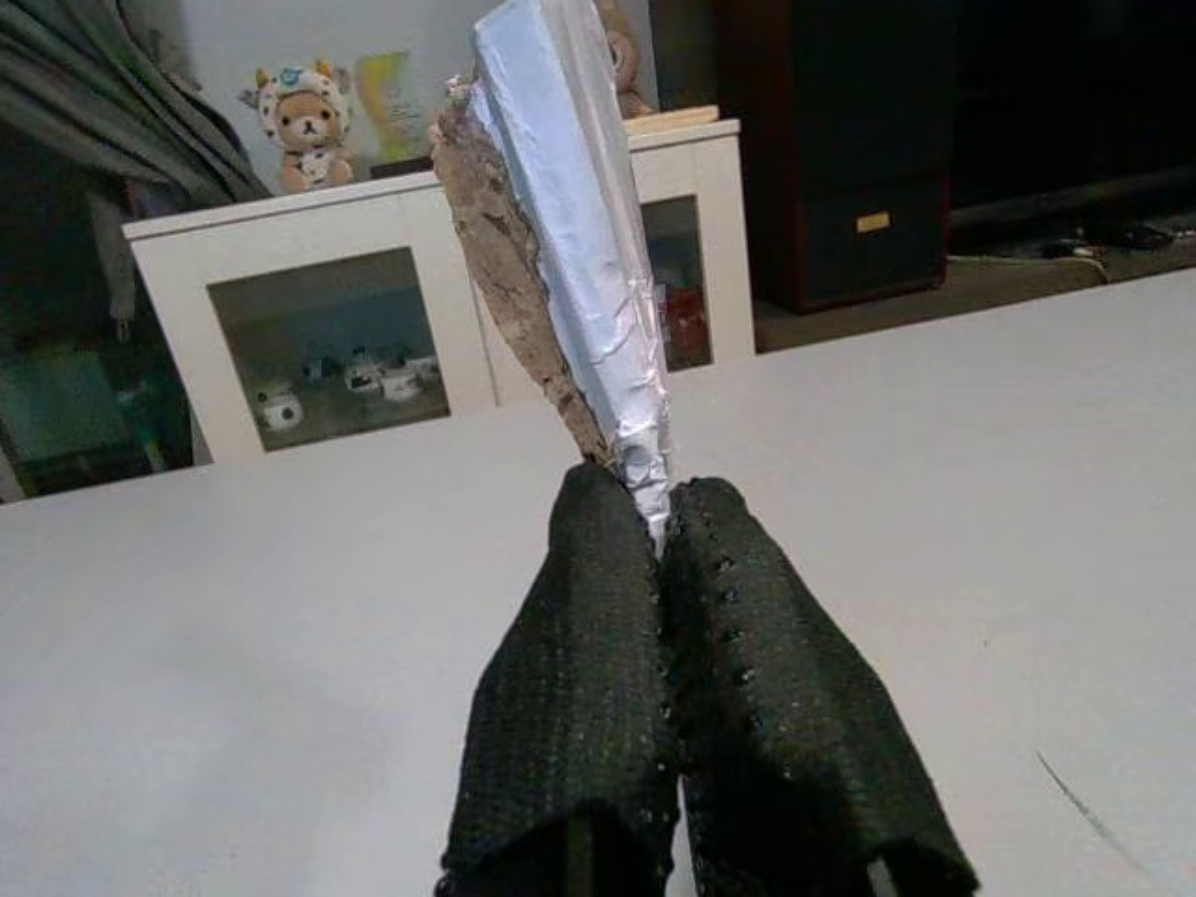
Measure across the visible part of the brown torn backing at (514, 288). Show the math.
Physical span: about 4.2 cm
Endpoints: (451, 103), (557, 411)
Span in pixels = sqrt((557 - 451)^2 + (411 - 103)^2) = 326 px
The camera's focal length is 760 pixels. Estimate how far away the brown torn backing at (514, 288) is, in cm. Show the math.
Distance = focal length * physical span / span in pixels = 760 * 4.2 / 326 = 9.8 cm
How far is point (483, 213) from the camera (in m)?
0.100
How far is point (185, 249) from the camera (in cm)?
84.8
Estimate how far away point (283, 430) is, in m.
0.968
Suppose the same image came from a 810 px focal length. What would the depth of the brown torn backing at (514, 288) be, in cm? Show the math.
Distance = focal length * physical span / span in pixels = 810 * 4.2 / 326 = 10.4 cm
